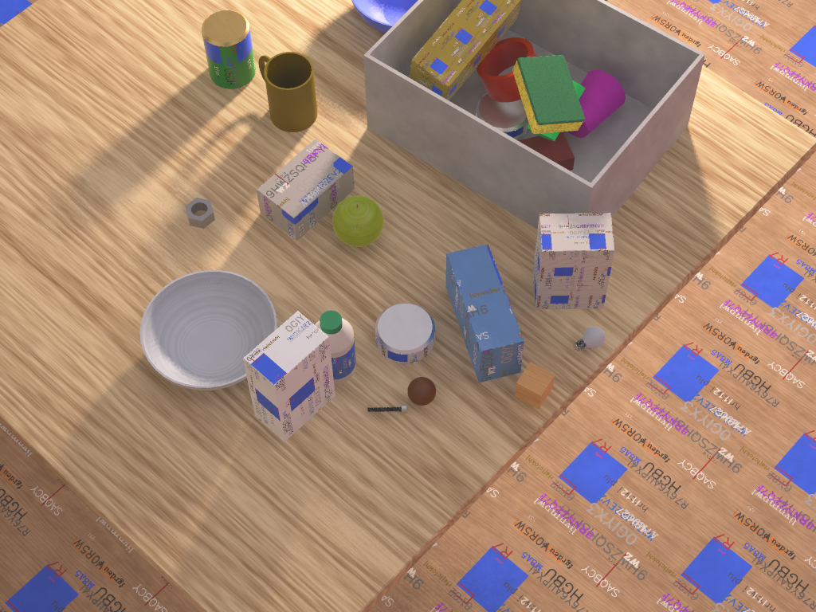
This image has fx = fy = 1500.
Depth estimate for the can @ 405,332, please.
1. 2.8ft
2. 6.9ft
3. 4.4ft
2.
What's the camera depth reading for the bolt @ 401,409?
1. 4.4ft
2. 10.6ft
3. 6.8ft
3.
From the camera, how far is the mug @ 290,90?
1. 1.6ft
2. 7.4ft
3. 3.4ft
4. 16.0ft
2.
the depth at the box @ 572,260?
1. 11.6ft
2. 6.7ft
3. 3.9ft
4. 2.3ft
2.
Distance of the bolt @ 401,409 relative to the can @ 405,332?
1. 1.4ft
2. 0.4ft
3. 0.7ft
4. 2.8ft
2.
